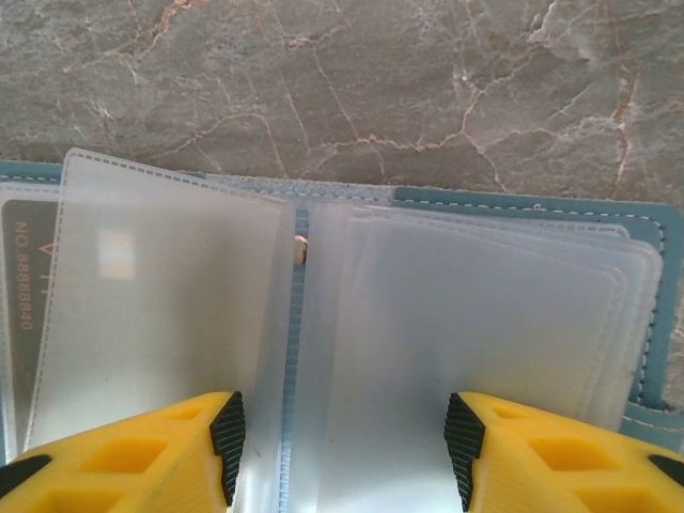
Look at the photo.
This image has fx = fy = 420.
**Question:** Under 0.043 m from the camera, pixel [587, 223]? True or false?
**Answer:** false

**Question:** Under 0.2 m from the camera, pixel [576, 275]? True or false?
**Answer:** true

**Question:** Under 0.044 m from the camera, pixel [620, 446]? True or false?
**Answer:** false

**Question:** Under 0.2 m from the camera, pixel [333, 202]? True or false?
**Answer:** true

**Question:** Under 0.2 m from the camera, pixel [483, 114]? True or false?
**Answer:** true

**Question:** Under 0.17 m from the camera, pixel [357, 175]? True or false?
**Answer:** true

